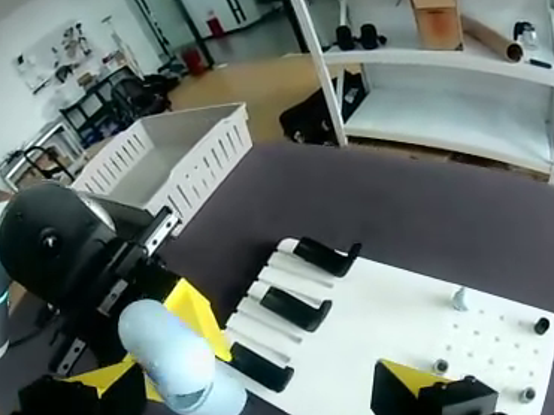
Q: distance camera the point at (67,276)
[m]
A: 0.163
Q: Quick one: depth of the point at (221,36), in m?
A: 3.848
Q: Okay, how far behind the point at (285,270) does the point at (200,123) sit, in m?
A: 0.270
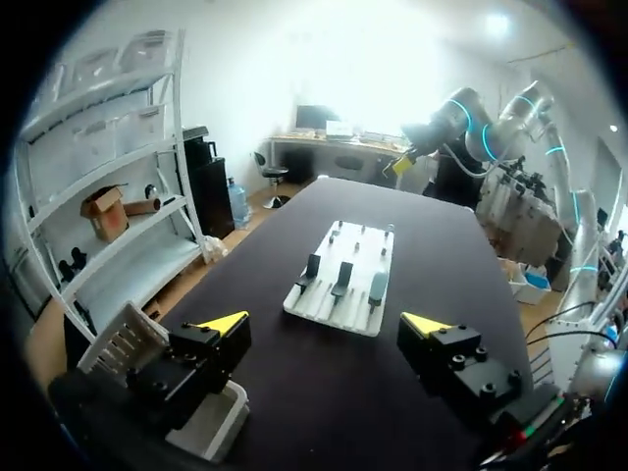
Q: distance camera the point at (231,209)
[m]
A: 1.761
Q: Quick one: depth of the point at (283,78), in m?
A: 2.133
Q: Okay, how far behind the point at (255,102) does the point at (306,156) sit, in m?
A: 0.683
